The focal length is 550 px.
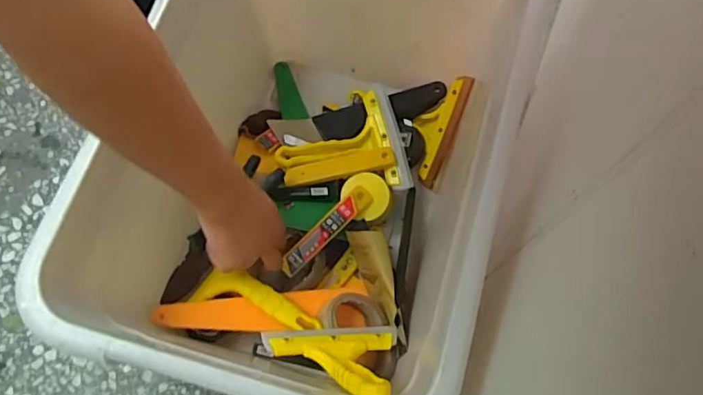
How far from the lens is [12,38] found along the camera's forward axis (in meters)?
0.282

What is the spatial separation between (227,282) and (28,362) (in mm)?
272

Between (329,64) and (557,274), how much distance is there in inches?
18.62

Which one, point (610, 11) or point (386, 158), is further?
point (386, 158)

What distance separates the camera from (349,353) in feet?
1.752

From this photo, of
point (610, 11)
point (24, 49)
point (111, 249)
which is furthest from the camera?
point (111, 249)

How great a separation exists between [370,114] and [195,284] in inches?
11.54

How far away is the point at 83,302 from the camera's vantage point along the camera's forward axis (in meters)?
0.465

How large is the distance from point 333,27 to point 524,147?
0.275 meters

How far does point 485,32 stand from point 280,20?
0.239m

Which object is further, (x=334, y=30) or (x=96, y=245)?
(x=334, y=30)

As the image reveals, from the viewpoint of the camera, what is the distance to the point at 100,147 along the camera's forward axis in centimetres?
44.2

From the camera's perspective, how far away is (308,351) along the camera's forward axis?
1.736 feet

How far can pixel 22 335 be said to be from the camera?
650 millimetres

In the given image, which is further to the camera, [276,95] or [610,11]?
[276,95]

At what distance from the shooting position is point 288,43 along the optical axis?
696mm

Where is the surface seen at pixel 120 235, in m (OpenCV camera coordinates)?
(-0.209, 0.035, 0.500)

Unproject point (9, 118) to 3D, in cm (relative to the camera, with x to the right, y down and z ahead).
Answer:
(-45.7, -10.4, 75.1)

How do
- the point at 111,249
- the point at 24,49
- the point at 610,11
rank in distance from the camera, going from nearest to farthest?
the point at 24,49 → the point at 610,11 → the point at 111,249

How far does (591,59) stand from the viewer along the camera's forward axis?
1.521 ft

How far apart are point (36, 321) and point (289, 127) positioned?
15.23 inches

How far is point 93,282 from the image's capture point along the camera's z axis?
47.5cm

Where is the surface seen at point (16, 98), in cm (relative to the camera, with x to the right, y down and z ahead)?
(-45.3, -13.3, 76.0)
